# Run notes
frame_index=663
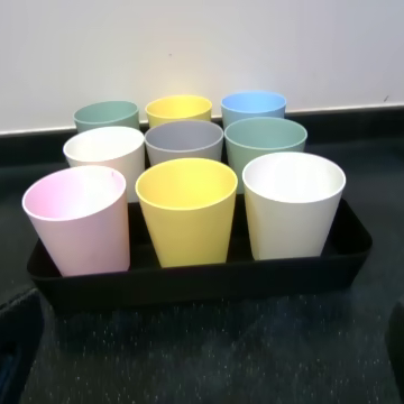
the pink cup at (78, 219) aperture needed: 65 millimetres
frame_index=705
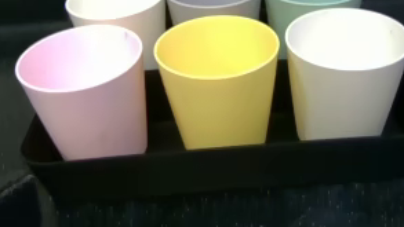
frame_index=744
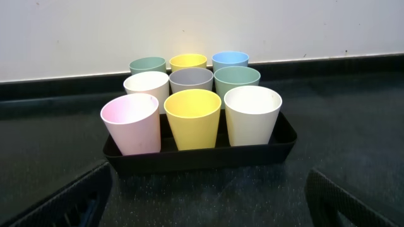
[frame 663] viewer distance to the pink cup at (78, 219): 237 millimetres
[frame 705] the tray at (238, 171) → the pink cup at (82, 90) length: 102 millimetres
